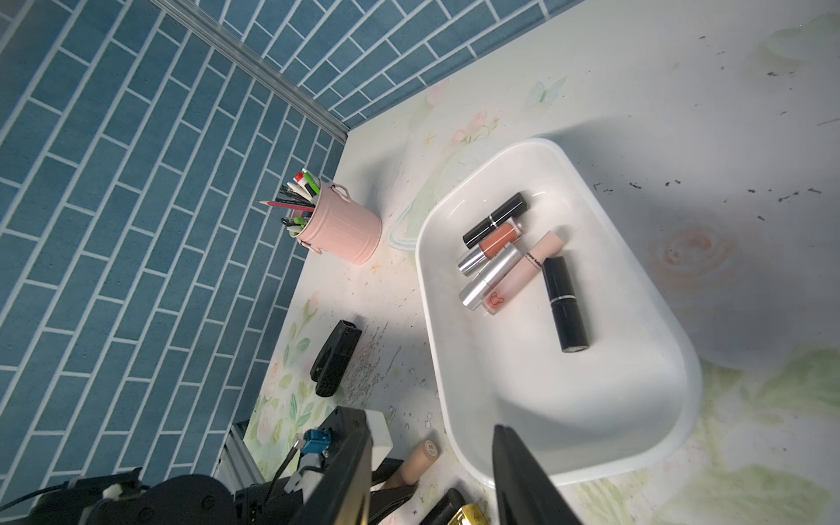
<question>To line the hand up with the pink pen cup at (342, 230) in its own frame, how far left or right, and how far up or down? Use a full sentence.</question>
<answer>Aligning the claw with the pink pen cup at (342, 230) in the gripper frame takes 13.0 cm to the left and 6.4 cm down.</answer>
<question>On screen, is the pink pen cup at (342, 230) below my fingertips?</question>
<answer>No.</answer>
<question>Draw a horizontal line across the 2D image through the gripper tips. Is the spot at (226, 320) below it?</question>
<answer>No.</answer>
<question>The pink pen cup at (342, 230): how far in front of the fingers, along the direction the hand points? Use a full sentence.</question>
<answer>Depth-wise, along the approach, the pink pen cup at (342, 230) lies in front of the fingers by 37.4 cm.</answer>
